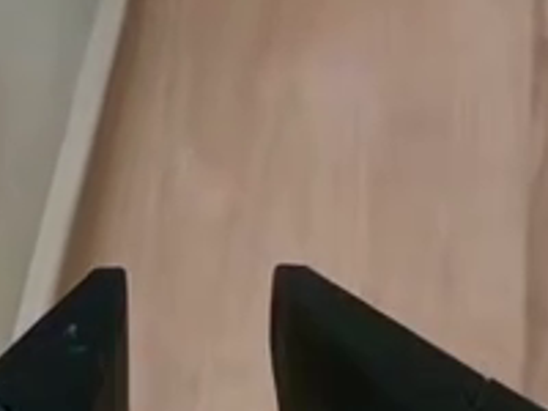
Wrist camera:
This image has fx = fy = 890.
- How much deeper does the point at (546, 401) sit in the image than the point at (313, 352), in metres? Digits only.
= 0.179
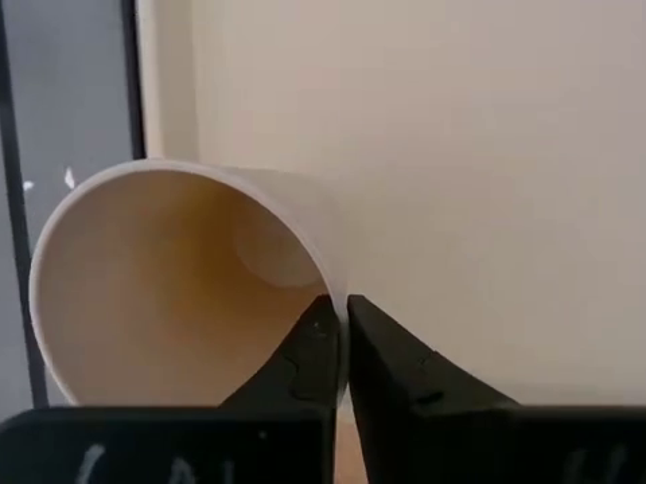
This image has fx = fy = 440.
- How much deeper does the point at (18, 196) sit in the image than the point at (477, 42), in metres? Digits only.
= 0.094
